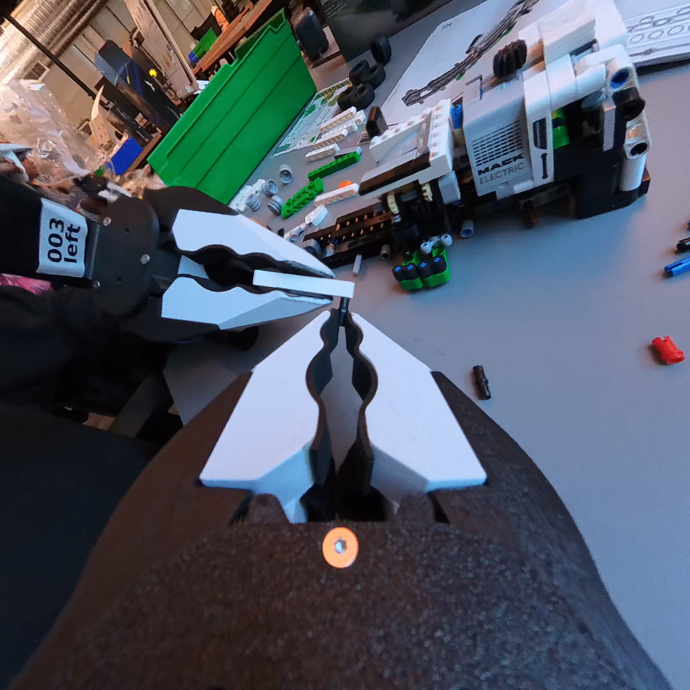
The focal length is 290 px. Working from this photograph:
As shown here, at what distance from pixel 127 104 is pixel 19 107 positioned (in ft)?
7.363

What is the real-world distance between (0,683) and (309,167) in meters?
0.467

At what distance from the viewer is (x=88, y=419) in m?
0.552

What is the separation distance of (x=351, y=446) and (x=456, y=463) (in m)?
0.105

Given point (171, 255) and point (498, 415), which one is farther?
point (171, 255)

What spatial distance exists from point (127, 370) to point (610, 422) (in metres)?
0.463

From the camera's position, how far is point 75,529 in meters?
0.188

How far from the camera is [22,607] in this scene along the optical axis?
0.152m

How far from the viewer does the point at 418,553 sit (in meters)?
0.049

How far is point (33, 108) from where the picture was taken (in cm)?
59.3

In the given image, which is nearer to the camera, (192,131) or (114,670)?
(114,670)

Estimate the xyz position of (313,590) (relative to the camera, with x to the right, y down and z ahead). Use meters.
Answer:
(-0.005, 0.038, 0.045)

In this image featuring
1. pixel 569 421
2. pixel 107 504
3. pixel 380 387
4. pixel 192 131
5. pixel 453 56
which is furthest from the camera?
pixel 192 131

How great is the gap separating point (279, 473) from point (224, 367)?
0.229m

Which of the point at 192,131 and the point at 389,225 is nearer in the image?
the point at 389,225

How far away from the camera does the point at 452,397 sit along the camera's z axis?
8.5 cm

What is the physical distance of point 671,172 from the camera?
0.450 feet

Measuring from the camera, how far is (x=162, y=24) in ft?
2.669

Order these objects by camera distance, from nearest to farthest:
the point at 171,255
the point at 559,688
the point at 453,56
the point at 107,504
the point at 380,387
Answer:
the point at 559,688, the point at 380,387, the point at 171,255, the point at 107,504, the point at 453,56

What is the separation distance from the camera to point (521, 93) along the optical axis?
0.397 feet

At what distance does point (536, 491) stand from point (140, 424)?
0.468 m

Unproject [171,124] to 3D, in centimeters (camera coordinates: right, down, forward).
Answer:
(-68.5, -87.3, 116.6)

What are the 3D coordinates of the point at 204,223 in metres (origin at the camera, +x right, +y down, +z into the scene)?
(-0.080, -0.069, 0.166)
